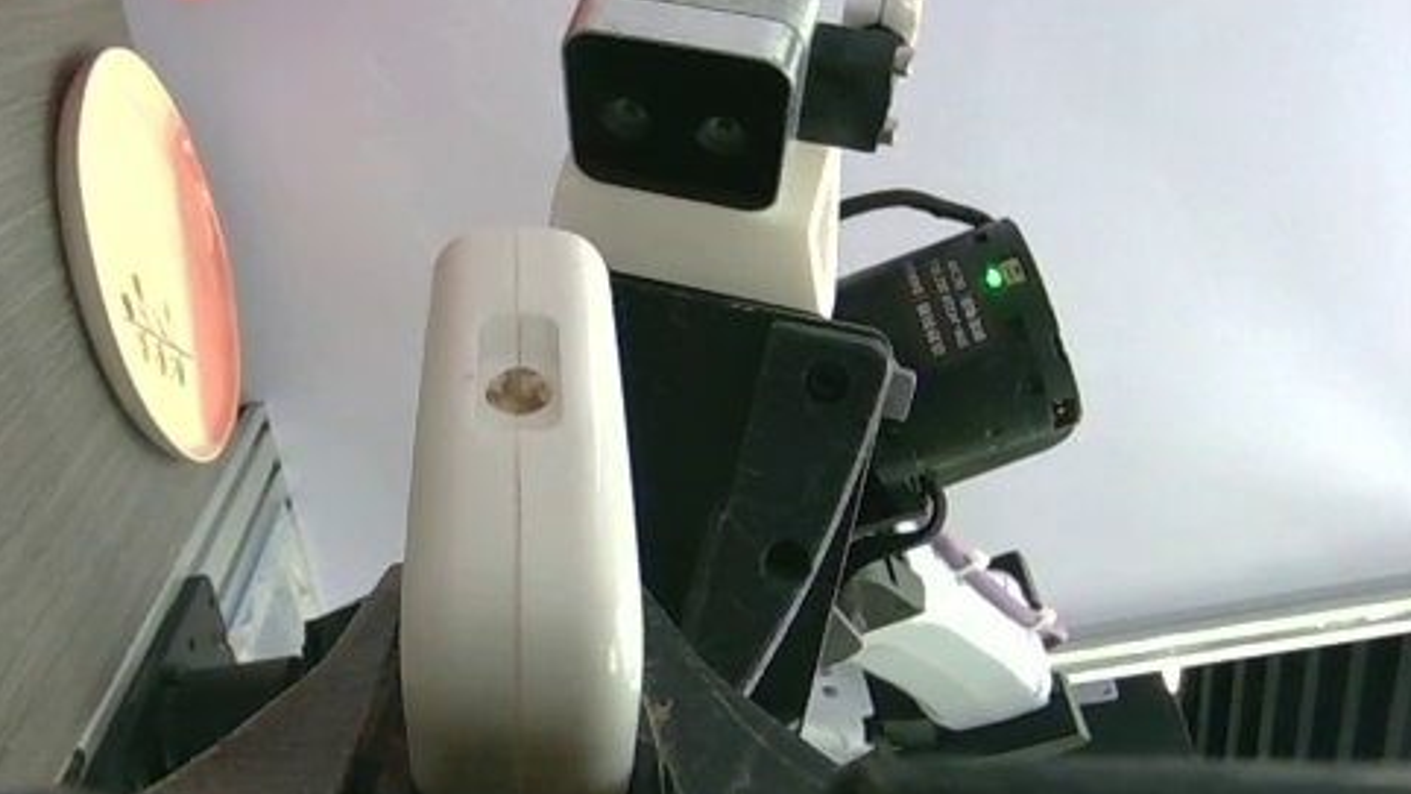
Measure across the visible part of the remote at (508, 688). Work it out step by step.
Real span ≈ 1.7 cm
Endpoints: (402, 688), (639, 688)
Span in pixels = 639 − 402 = 237 px
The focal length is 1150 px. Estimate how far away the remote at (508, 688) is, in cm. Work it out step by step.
Depth = focal length × real span ÷ span in pixels = 1150 × 1.7 ÷ 237 = 8.2 cm
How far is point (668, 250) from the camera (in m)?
0.233
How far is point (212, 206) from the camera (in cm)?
68.9
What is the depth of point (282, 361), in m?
0.761
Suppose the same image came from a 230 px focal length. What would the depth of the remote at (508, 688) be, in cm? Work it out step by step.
Depth = focal length × real span ÷ span in pixels = 230 × 1.7 ÷ 237 = 1.6 cm
